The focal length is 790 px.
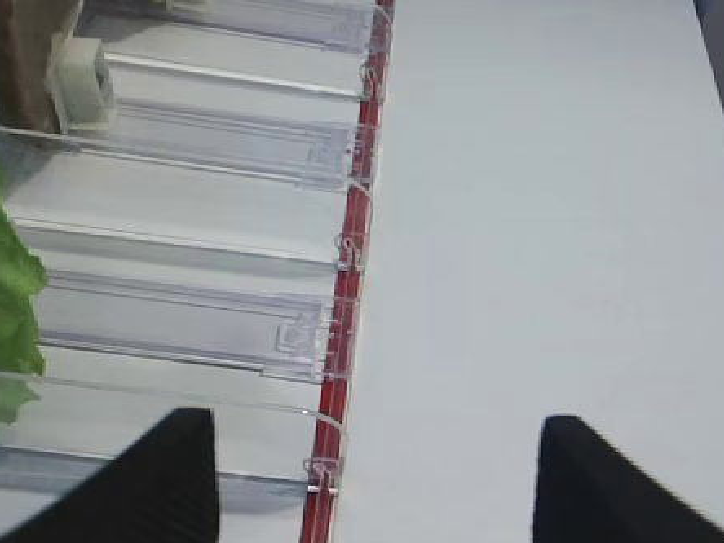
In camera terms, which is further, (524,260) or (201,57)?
(201,57)

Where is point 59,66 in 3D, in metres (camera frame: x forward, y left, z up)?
(0.403, 0.149, 0.101)

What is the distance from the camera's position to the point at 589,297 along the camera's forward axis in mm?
409

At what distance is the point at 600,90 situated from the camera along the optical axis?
1.689 ft

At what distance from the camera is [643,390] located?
37.7cm

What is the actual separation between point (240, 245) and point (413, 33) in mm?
213

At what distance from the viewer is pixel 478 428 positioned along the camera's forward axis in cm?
35.7

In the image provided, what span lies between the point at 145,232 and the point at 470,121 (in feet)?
0.66

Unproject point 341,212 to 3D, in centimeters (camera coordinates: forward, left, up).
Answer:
(42.5, 1.1, 3.1)

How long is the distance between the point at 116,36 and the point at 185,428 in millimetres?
438

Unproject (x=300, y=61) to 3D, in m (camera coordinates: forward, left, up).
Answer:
(0.505, 0.038, 0.132)

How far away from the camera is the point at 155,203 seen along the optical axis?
0.42 m

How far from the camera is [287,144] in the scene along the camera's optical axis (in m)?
0.45

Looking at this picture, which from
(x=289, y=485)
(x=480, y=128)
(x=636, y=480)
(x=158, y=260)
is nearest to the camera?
(x=636, y=480)

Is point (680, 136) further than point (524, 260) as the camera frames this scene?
Yes

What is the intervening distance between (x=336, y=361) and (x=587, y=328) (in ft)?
0.43

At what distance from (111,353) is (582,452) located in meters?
0.30

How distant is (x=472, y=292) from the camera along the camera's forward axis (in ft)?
1.32

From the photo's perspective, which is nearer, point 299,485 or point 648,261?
point 299,485

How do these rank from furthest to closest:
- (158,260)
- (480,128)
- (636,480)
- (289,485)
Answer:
(480,128) → (158,260) → (289,485) → (636,480)

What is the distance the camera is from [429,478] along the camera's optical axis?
340mm

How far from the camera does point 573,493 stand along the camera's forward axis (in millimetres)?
101

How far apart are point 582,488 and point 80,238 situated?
1.148 ft
